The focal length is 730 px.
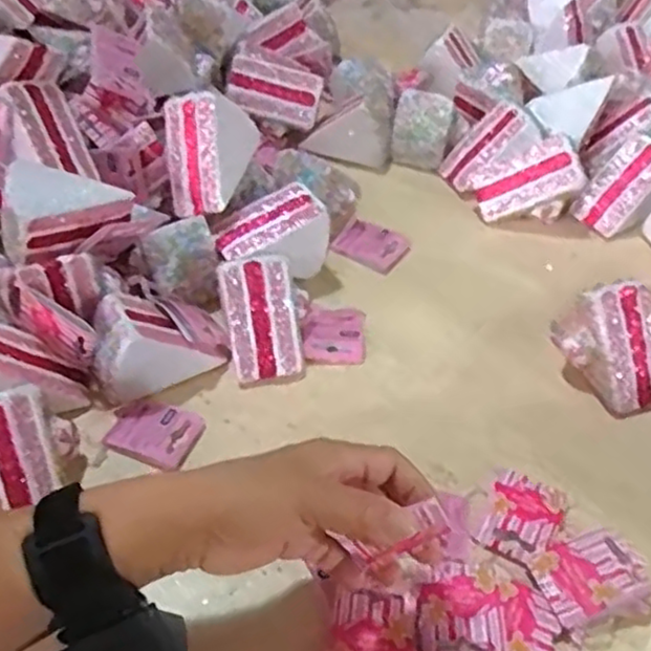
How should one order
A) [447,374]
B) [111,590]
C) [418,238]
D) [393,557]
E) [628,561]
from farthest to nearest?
[418,238], [447,374], [628,561], [393,557], [111,590]

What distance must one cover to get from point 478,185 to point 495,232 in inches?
1.80

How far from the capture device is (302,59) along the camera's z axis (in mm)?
745

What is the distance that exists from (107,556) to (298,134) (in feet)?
1.591

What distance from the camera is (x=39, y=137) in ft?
1.642

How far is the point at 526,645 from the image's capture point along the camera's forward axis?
0.396 meters

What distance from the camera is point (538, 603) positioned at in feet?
1.350

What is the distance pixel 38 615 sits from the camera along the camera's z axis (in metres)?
0.322

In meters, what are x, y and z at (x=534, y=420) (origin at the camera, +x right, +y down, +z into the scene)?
(0.148, 0.068, 0.523)

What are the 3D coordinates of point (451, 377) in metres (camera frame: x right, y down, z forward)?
(0.093, 0.039, 0.545)

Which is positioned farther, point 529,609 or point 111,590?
point 529,609

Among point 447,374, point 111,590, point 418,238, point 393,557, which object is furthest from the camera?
point 418,238

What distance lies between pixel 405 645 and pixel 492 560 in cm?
7.8

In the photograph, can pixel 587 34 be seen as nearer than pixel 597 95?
No

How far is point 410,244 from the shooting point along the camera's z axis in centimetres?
62.2

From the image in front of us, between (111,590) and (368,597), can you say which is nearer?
(111,590)

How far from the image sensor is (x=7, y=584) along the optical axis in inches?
12.41

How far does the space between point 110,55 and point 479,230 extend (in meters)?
0.335

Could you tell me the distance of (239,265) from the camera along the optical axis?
0.505 metres

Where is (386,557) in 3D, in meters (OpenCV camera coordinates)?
(0.031, 0.120, 0.372)

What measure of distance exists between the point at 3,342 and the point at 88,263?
7.2 cm

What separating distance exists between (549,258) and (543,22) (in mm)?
318

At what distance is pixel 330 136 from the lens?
2.196 ft
